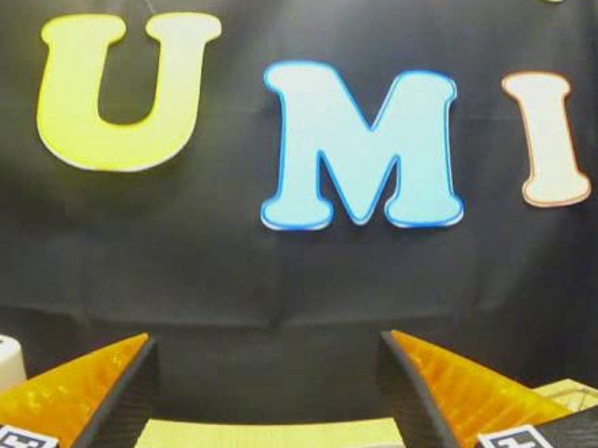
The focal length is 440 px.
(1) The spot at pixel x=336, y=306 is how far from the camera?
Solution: approx. 625 mm
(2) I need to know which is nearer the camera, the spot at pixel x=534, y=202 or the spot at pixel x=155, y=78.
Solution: the spot at pixel x=155, y=78
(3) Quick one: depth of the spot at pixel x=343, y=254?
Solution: approx. 632 mm
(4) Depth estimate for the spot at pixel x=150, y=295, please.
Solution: approx. 588 mm
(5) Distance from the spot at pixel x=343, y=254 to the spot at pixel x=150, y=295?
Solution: approx. 277 mm
